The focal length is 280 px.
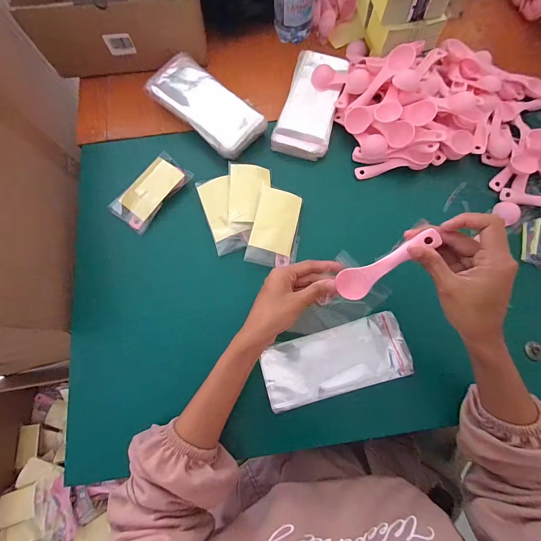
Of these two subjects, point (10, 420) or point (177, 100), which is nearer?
point (177, 100)

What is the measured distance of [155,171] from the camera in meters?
0.423

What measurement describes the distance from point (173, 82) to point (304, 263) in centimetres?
35.8

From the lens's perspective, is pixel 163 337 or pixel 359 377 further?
pixel 163 337

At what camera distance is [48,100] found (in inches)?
17.85

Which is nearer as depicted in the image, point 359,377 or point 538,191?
point 359,377

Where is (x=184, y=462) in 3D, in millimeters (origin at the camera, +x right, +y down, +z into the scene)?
(-84, 187, 270)

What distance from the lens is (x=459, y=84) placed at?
41.4 cm

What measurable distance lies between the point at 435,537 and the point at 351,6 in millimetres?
749

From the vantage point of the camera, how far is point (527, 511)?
26.9cm

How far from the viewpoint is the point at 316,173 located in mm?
460

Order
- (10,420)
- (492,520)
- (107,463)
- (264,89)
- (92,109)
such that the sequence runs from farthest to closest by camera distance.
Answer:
1. (10,420)
2. (264,89)
3. (92,109)
4. (107,463)
5. (492,520)

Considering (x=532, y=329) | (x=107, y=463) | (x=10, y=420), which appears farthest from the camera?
(x=532, y=329)

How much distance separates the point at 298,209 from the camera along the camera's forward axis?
40.2cm

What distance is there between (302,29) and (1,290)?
583mm

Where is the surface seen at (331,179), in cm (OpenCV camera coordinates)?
(10.1, -15.1, 45.9)

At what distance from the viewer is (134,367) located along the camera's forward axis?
418 millimetres

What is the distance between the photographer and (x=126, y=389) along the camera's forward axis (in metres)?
0.408

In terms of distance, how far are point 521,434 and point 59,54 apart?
801mm

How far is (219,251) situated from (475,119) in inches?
16.64

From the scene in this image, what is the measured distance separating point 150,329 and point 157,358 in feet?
0.156

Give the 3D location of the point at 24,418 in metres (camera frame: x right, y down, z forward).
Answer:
(-0.604, 0.364, 0.684)

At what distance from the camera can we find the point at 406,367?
0.349m
